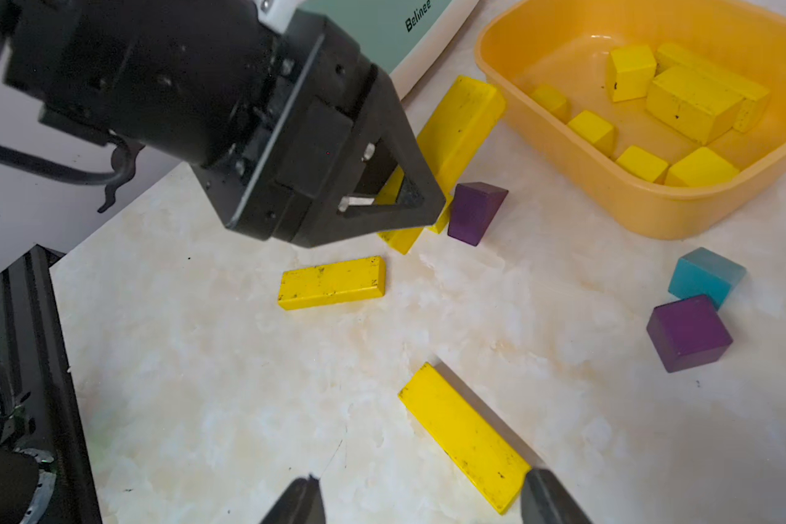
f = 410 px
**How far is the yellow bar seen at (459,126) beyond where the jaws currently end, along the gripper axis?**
15.4 centimeters

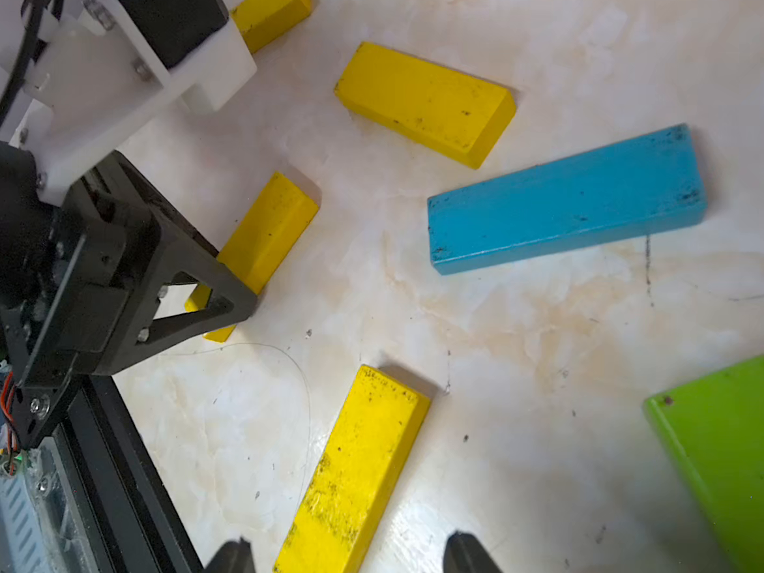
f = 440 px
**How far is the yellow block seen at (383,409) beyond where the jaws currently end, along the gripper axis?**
8.0 centimeters

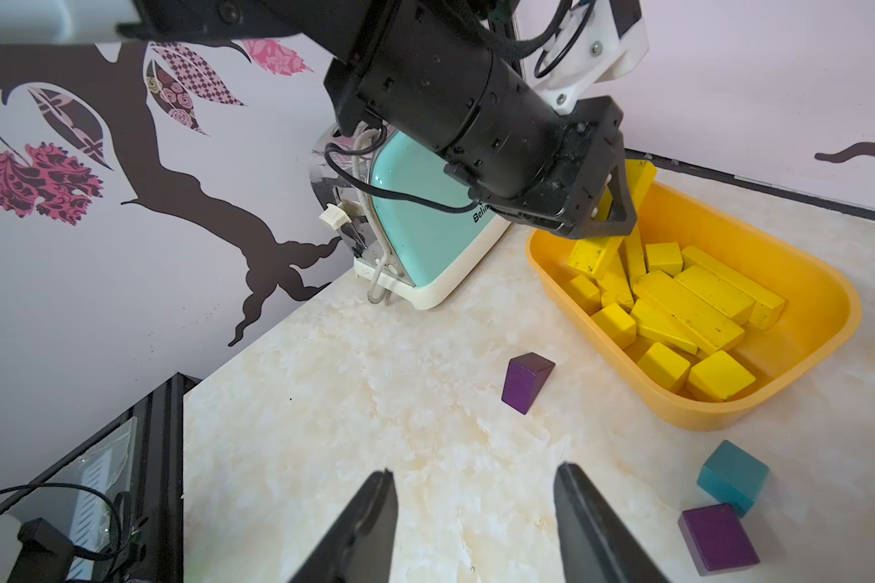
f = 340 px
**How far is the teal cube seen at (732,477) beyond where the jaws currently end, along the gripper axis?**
8.7 centimeters

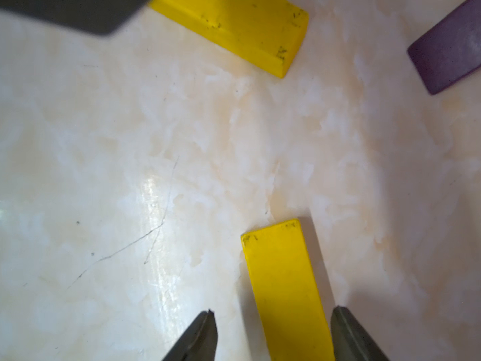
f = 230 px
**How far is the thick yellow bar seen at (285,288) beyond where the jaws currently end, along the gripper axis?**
1.4 centimeters

